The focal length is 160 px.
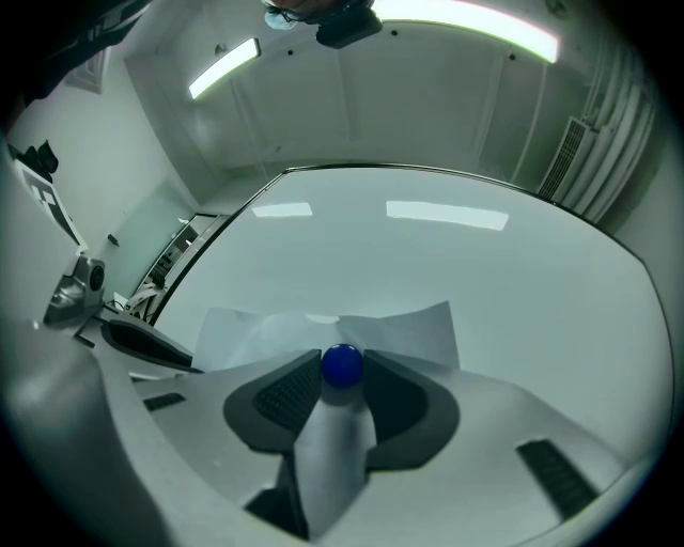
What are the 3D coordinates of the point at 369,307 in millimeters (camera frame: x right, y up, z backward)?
(23, -29, -130)

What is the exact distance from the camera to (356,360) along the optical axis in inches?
4.15

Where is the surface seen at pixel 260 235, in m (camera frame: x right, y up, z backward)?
(-0.118, 0.052, -0.217)

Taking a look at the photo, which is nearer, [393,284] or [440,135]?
[393,284]

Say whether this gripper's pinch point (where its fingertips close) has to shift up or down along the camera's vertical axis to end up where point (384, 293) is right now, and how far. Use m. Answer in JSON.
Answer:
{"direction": "up", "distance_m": 0.034}

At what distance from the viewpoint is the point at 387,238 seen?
0.17 metres

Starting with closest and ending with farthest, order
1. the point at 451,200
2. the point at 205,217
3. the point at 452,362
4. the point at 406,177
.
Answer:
the point at 452,362 < the point at 451,200 < the point at 406,177 < the point at 205,217

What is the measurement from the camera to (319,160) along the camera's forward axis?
185.6 centimetres

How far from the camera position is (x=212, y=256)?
0.21 m

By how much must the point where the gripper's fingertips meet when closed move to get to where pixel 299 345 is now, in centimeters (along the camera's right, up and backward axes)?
(-2.8, -1.0, -2.1)

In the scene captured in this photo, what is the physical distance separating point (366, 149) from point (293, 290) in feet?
6.55

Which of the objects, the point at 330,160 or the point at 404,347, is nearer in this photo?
the point at 404,347

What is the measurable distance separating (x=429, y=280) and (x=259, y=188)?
272.1 cm

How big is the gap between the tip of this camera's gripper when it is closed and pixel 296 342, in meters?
0.04

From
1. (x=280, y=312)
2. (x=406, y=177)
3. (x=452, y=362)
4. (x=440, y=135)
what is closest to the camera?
(x=452, y=362)

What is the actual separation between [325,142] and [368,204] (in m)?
2.05

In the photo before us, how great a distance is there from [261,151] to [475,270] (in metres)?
2.87

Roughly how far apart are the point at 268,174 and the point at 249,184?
0.43m

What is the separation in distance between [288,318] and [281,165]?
104.92 inches

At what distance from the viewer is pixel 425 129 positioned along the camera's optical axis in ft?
3.79

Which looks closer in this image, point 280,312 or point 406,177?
point 280,312

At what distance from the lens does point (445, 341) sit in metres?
0.11

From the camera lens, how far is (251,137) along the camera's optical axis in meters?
1.76

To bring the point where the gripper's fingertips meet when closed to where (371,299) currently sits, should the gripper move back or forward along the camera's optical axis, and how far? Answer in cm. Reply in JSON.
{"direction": "forward", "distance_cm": 2.7}

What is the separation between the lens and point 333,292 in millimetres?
144

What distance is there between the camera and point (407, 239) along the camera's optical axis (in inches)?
6.42

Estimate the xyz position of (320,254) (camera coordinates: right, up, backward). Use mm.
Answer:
(-23, 18, -173)
